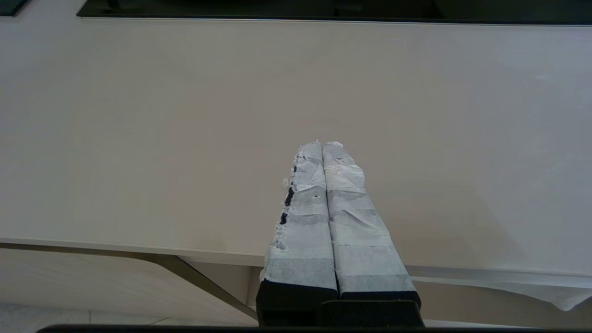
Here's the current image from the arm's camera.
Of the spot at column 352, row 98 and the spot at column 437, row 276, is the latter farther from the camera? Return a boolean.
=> False
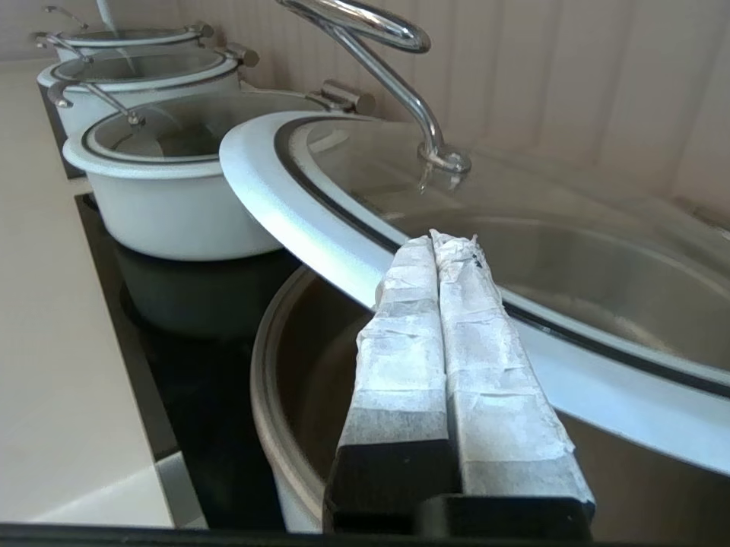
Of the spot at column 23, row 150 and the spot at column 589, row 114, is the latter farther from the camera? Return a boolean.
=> False
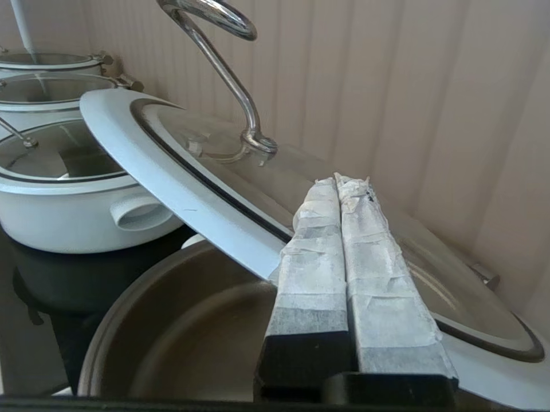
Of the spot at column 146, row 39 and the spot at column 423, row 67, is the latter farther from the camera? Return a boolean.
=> False
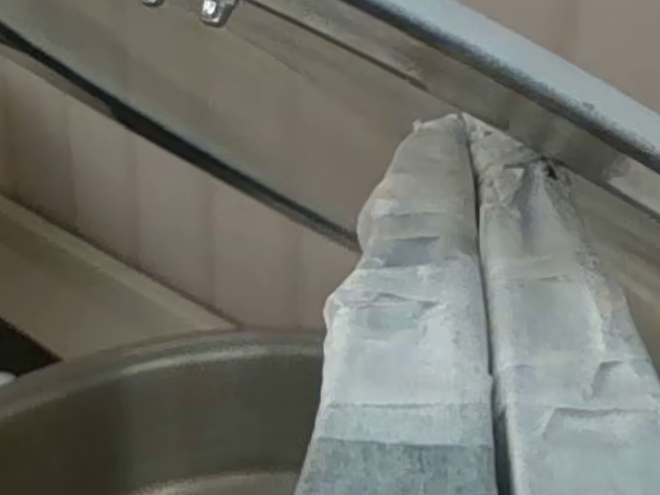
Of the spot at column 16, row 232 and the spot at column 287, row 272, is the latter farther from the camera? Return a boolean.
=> False
